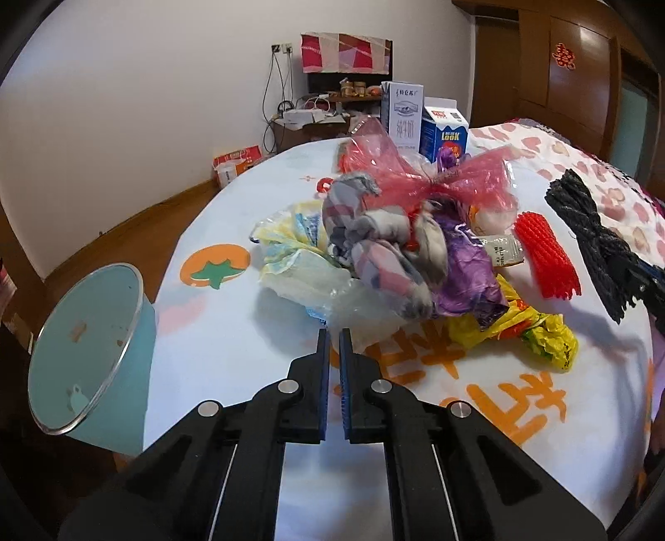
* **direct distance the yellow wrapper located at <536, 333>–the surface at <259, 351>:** 171mm
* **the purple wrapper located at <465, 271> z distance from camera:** 107mm
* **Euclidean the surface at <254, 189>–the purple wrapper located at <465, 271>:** 278mm
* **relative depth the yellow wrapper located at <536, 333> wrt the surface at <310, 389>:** 41mm
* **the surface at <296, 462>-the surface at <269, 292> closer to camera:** the surface at <296, 462>
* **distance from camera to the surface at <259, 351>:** 142mm
